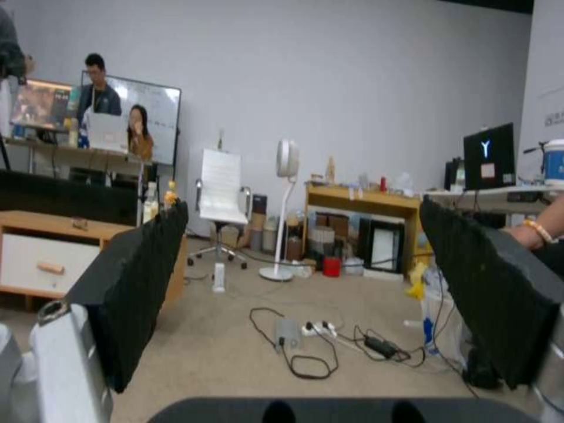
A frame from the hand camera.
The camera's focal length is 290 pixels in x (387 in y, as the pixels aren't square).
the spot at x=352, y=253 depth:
396.8 centimetres
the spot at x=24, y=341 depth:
128.5 centimetres
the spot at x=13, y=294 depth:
166.6 centimetres
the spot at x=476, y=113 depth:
461.6 centimetres
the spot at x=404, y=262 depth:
358.3 centimetres
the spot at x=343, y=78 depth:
454.5 centimetres
